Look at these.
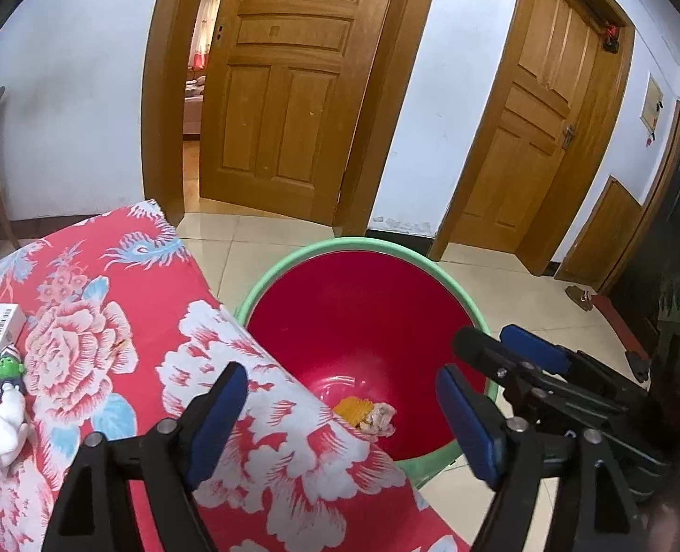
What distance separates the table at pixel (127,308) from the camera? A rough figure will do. around 18cm
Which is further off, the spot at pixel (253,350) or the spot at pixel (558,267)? the spot at pixel (558,267)
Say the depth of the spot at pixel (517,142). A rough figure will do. around 128cm
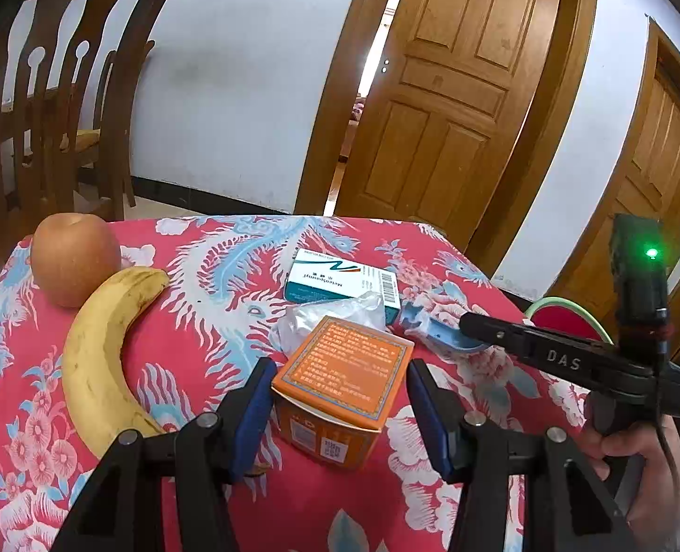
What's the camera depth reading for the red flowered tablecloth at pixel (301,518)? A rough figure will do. around 10cm
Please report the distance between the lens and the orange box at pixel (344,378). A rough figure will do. around 10cm
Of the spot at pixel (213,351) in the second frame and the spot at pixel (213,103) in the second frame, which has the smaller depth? the spot at pixel (213,351) in the second frame
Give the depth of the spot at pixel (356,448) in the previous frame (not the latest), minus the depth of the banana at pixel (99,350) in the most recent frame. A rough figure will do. 4cm
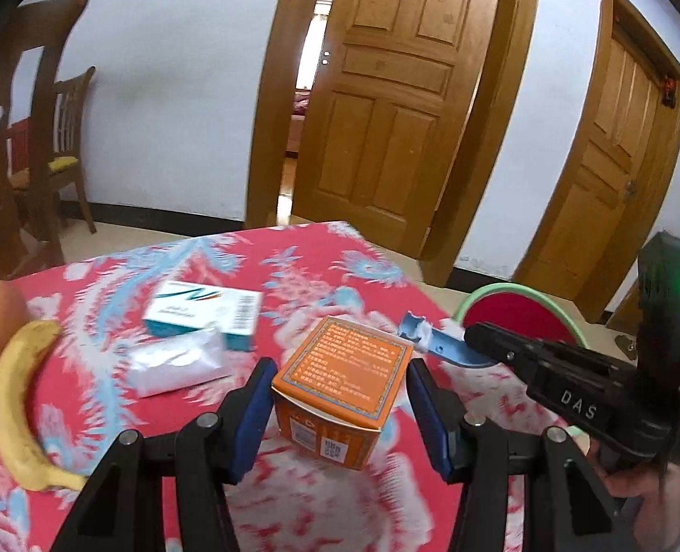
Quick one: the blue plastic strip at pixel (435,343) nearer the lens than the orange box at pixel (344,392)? no
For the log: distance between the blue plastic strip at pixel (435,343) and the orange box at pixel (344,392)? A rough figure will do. around 10cm
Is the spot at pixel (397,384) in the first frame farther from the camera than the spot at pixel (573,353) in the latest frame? yes
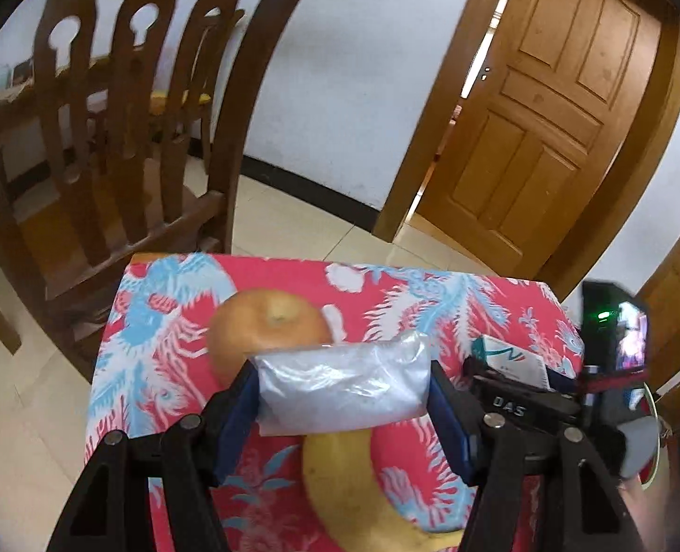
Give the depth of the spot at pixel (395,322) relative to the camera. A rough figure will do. around 25cm
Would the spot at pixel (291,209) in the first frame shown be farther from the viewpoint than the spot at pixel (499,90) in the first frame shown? yes
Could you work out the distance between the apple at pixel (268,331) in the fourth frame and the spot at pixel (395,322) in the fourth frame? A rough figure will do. around 14cm
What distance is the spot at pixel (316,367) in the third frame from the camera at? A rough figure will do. around 10cm
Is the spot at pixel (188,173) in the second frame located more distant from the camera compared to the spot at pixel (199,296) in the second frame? yes
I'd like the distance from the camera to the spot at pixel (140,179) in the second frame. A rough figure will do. around 132cm
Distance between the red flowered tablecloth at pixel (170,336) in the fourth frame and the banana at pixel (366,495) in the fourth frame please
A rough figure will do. around 17cm
